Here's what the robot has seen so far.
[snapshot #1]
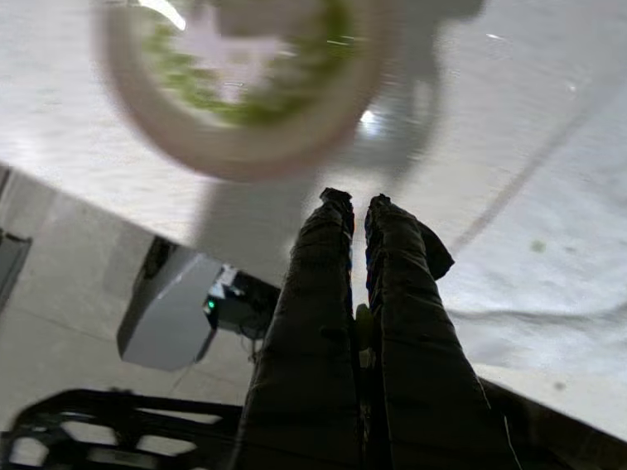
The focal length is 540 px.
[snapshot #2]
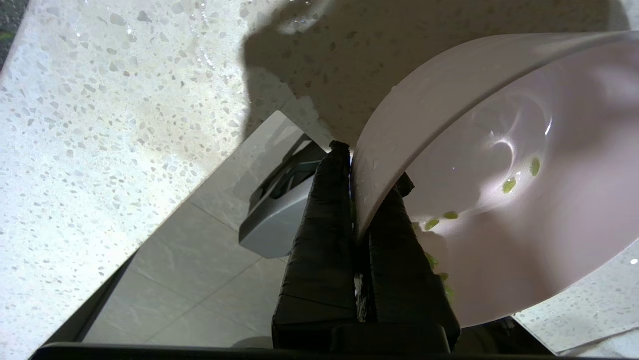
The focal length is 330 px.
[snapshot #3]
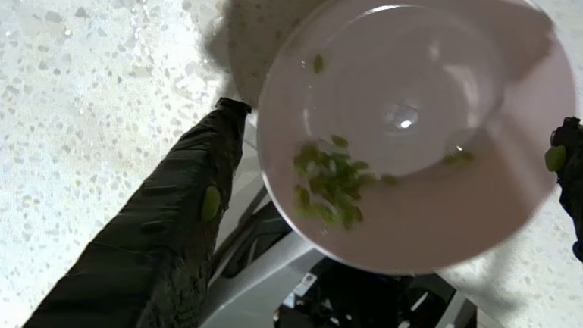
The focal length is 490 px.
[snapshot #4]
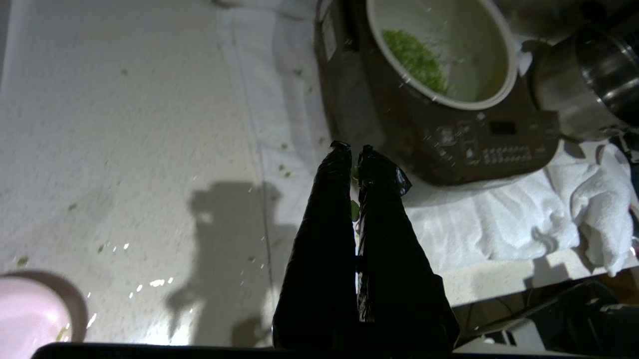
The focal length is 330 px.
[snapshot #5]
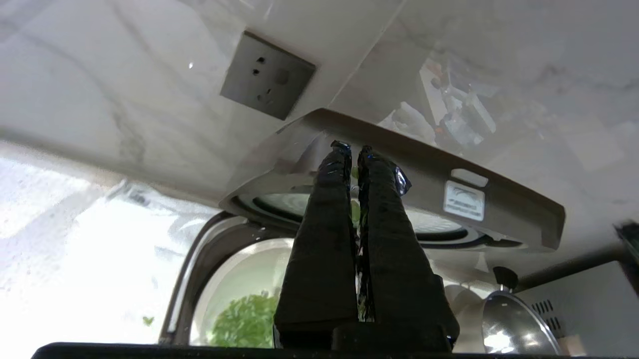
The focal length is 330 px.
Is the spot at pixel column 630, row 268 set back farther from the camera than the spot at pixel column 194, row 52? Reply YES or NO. YES
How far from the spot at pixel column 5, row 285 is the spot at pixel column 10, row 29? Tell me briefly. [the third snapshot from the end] Close to 132 millimeters.
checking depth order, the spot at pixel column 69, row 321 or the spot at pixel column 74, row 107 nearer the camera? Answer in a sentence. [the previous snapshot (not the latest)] The spot at pixel column 69, row 321 sits closer.
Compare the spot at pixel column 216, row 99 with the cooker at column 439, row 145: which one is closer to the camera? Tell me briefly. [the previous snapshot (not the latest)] The cooker at column 439, row 145, it seems.
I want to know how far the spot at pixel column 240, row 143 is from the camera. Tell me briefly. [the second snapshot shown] 166 millimeters from the camera.
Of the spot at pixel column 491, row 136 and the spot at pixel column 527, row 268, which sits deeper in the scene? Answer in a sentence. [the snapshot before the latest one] The spot at pixel column 527, row 268 lies farther out.
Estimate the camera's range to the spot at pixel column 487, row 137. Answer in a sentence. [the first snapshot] The camera is 315 millimeters from the spot at pixel column 487, row 137.
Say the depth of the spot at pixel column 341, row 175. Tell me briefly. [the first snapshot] Depth: 316 millimeters.
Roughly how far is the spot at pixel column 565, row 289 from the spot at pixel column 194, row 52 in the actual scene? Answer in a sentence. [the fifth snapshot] It comes to 861 millimeters.
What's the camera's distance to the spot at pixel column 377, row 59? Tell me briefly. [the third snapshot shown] About 203 millimeters.
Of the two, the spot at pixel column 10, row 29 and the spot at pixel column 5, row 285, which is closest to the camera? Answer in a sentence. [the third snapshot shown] It's the spot at pixel column 10, row 29.
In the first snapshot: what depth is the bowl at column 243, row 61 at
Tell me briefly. Maybe 273 millimeters.
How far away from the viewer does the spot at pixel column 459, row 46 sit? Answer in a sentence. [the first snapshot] It's about 285 millimeters away.
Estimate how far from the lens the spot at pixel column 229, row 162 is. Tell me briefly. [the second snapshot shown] Maybe 174 millimeters.
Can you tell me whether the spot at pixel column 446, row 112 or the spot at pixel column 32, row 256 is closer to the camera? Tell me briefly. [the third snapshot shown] The spot at pixel column 446, row 112, it seems.
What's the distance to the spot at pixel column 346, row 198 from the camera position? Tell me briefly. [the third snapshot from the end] 211 millimeters or so.
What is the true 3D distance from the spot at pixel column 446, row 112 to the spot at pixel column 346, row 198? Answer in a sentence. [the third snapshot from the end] I get 58 millimeters.
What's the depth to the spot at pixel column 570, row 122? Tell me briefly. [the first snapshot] Depth: 315 millimeters.
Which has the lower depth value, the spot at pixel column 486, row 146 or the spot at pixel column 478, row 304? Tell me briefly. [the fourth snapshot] The spot at pixel column 486, row 146.
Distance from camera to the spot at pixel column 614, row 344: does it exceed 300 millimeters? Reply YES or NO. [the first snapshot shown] YES
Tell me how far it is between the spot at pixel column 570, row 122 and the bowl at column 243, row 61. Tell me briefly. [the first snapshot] roughly 189 millimeters
